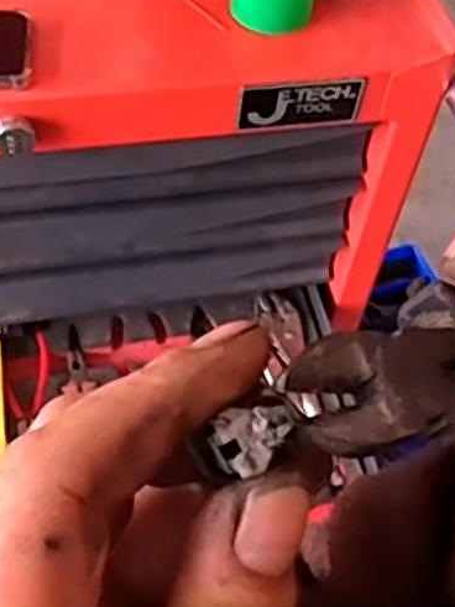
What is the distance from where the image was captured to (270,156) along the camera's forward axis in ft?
2.314

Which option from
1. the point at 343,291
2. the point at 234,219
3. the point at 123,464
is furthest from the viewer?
the point at 343,291

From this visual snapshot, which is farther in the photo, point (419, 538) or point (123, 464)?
point (419, 538)

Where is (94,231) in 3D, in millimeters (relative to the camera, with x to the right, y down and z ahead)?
(-115, -62, 725)

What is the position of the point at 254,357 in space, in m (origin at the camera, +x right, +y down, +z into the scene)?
(0.005, 0.010, 0.152)

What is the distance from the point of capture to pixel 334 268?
2.851 ft

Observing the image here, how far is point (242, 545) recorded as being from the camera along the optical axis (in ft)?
0.481

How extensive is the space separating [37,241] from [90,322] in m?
0.176

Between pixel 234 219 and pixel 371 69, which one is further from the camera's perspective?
pixel 234 219

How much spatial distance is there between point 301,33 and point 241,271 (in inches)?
10.34

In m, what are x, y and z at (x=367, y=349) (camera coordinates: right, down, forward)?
(0.027, 0.009, 0.164)

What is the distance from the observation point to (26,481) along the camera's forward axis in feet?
0.448

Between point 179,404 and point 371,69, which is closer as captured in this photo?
point 179,404

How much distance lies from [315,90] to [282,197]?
149 mm

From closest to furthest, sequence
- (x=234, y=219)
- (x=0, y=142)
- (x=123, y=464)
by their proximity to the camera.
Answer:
(x=123, y=464) < (x=0, y=142) < (x=234, y=219)

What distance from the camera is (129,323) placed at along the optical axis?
0.884m

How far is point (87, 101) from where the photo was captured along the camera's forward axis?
0.604 metres

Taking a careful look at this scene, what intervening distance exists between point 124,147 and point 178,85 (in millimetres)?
67

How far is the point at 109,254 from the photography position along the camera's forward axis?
76.1cm

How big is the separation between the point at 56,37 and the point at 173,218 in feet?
0.655

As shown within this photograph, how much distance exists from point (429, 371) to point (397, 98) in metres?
0.526

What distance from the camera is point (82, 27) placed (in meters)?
0.620

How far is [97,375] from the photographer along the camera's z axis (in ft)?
2.777
